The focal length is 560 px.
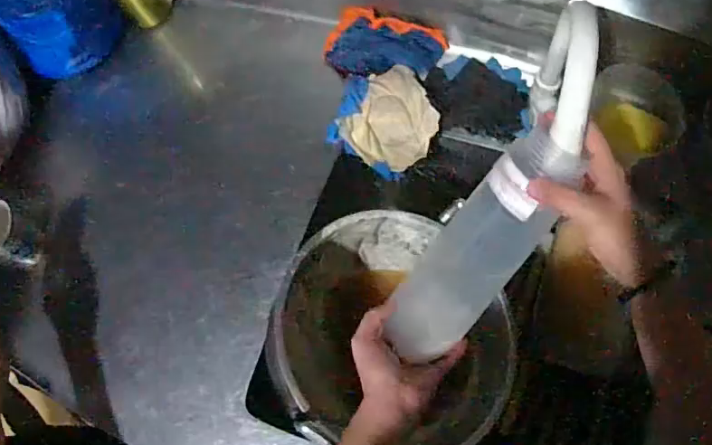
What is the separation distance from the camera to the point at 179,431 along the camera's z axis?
615 millimetres

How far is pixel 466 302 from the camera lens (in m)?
0.508

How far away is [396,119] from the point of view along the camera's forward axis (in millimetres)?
692

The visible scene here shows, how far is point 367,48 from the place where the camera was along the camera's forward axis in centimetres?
71.7

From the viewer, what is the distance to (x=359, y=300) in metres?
0.704

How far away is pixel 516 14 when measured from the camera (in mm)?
616

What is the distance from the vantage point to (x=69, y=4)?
2.260ft

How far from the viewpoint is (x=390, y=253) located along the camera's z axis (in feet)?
2.231
